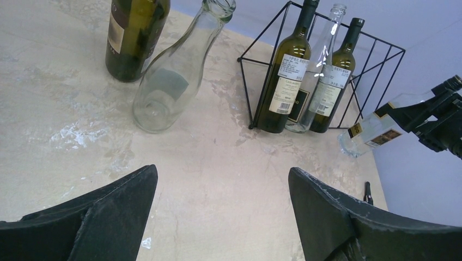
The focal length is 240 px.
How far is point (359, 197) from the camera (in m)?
0.715
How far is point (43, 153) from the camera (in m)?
0.355
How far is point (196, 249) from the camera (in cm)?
42.5
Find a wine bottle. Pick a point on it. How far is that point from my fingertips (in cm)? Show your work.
Where the fingertips would meet: at (222, 170), depth ≈ 14.8 cm
Wine bottle: at (289, 65), depth ≈ 48.7 cm
Ahead = object depth - fingertip depth = 48.7 - 14.8 = 33.9 cm
Right of the fingertips ≈ 12.3 cm
Down from the fingertips ≈ -16.1 cm
Straight-line distance = √(ahead² + right² + down²) = √(33.9² + 12.3² + (-16.1)²) = 39.5 cm
